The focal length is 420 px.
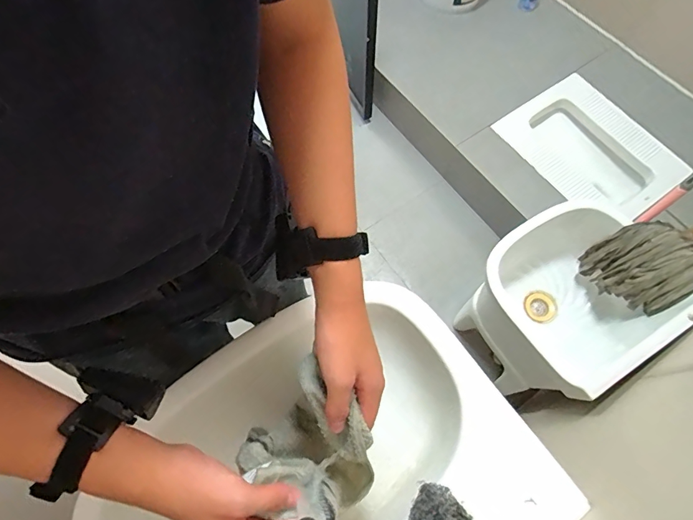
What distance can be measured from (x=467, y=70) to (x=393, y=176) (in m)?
0.577

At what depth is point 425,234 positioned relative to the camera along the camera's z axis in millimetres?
1669

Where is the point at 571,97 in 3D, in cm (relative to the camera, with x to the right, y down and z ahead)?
(84.4, -60.9, 154.9)

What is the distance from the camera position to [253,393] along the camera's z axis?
0.637 metres

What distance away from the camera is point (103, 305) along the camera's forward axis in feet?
1.169

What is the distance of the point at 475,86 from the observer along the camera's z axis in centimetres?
180.8

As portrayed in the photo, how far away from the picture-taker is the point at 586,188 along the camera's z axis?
1.456 meters

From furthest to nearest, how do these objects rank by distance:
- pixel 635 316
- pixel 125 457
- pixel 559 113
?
pixel 559 113 → pixel 635 316 → pixel 125 457

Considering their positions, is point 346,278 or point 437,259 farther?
point 437,259

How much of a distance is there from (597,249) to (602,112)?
737 mm

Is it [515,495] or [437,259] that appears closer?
[515,495]

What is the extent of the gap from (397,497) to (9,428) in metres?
0.527

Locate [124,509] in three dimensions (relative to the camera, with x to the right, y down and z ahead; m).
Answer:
(-0.301, 0.339, 0.570)

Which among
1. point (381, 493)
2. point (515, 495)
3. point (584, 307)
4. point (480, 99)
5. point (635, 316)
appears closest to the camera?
point (515, 495)

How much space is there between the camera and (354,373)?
1.262ft

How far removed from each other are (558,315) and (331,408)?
97.6 cm

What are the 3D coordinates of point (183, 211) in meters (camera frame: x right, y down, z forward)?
(-0.134, -0.040, 0.346)

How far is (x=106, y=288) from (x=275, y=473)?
22.2cm

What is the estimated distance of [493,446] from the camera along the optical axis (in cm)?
55.7

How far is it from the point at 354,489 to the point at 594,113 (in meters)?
1.645

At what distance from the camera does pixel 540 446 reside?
0.559 metres

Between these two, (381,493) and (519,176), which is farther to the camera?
(519,176)

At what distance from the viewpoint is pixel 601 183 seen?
1.427 metres
